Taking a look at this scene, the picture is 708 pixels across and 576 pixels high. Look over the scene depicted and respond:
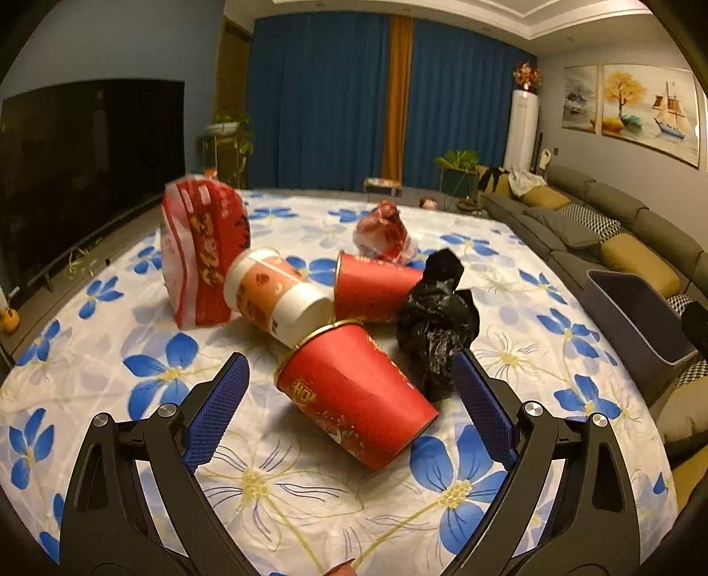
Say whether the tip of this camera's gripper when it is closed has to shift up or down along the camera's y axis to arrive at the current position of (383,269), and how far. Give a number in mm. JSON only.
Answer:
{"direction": "up", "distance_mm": 46}

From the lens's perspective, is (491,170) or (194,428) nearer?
(194,428)

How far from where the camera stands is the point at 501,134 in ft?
8.532

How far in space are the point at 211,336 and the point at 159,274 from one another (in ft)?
0.549

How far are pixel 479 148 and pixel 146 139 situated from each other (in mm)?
3343

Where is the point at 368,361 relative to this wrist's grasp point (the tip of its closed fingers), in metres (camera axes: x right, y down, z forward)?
(0.011, 0.010, 0.019)

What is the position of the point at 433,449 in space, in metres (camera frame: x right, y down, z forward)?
(0.056, 0.112, 0.151)

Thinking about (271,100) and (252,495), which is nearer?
(252,495)

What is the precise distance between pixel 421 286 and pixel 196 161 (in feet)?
7.873

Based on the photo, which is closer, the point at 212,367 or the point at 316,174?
the point at 212,367

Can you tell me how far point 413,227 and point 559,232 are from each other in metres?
1.545

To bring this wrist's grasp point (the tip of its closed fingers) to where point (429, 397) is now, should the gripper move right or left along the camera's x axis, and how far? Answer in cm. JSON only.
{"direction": "right", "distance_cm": 5.7}

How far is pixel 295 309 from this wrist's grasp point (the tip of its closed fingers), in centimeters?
7.9

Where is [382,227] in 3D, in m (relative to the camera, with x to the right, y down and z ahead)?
(0.038, -0.067, 0.321)

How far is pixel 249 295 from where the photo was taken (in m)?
0.209

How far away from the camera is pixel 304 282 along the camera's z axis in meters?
0.216

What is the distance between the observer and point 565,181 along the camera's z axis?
5.950ft

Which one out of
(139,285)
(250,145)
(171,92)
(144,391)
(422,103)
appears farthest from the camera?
(422,103)

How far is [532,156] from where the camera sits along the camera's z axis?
2444mm

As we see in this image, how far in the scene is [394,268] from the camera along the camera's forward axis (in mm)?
246

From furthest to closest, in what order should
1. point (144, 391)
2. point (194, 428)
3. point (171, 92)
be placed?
point (171, 92)
point (144, 391)
point (194, 428)

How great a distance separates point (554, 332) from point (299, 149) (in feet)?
10.679

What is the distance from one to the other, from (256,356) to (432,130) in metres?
3.280

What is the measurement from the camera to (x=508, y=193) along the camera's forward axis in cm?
222.1

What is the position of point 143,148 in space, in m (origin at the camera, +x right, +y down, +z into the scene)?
(-1.243, -0.805, 1.109)

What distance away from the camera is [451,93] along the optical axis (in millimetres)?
2426

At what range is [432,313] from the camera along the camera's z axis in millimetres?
194
